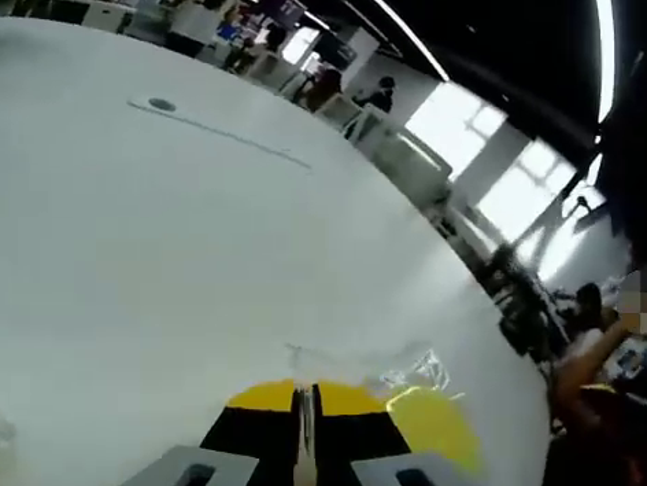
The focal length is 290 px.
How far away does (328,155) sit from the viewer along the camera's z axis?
1.975ft

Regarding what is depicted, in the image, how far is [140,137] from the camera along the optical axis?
0.219 metres

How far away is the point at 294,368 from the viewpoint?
149mm

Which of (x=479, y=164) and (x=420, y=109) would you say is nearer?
(x=479, y=164)

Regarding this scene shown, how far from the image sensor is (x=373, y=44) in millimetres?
5061

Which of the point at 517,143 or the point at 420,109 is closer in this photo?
the point at 517,143

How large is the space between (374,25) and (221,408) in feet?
20.310

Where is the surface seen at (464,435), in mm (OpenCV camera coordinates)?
(79, 105, 120)

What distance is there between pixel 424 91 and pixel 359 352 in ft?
18.989

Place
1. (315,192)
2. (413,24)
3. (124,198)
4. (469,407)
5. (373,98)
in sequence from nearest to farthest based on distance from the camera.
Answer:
(124,198)
(469,407)
(315,192)
(373,98)
(413,24)

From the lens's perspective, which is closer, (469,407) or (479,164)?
(469,407)

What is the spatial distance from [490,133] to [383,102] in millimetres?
2335

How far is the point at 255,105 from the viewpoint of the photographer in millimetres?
591

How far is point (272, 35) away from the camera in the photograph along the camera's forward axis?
2.219 m

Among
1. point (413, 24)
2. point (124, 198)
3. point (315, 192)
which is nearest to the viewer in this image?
point (124, 198)

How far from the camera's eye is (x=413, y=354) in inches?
9.15

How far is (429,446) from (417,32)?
5.168 meters

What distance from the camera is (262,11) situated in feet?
7.447

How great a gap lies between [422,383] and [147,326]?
0.666 ft

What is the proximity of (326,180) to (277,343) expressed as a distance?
335 mm

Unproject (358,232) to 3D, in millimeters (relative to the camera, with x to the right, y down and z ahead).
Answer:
(44, -13, 365)

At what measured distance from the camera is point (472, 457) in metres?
0.110

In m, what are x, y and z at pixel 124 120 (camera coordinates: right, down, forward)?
(-0.198, -0.125, 0.221)
